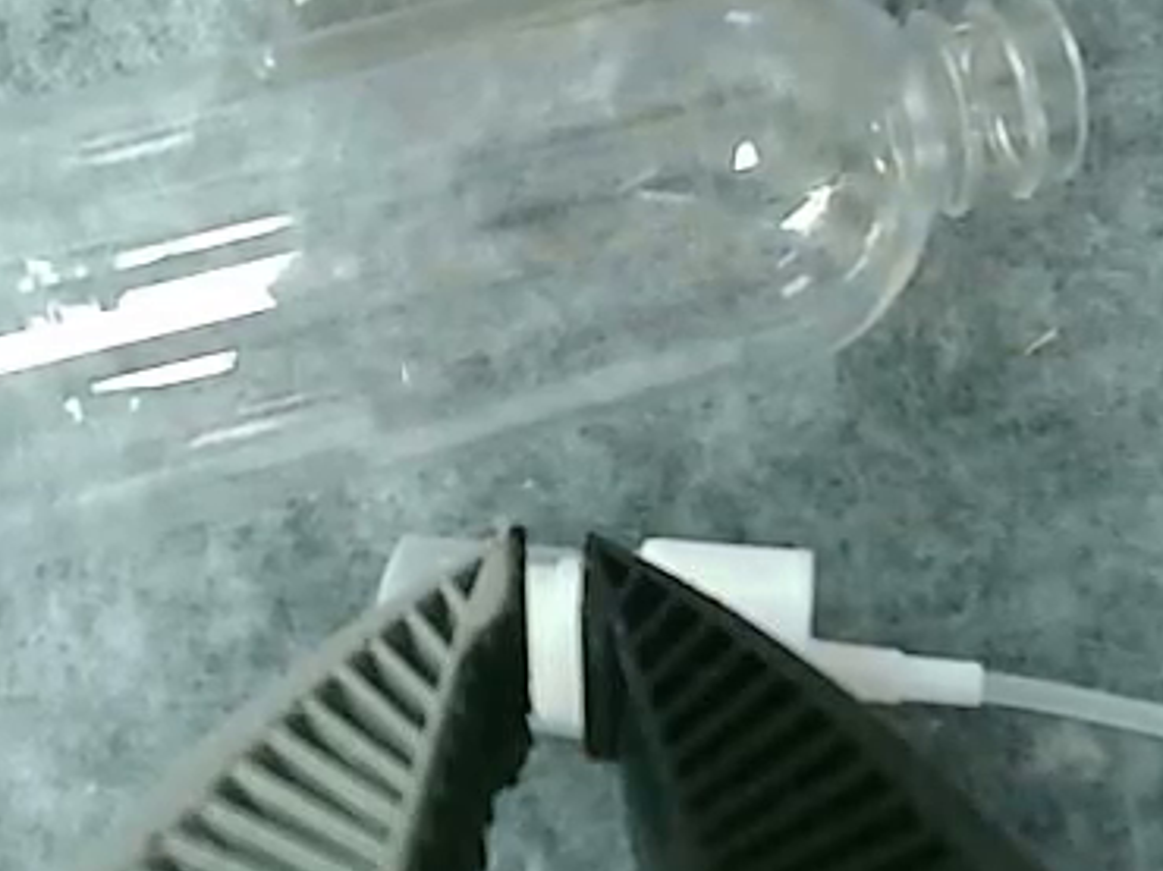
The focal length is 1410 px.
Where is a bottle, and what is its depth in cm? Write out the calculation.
Pixel: (165, 300)
Endpoints: (404, 15), (511, 429)
Size in the image = √((511 - 404)² + (429 - 15)²) = 428 px
Physical size ≈ 4.7 cm
Distance from the camera = focal length · physical size / size in the image = 1410 · 4.7 / 428 = 15.5 cm
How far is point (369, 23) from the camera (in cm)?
15.3
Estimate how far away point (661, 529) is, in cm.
14.3
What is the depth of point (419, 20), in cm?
15.3
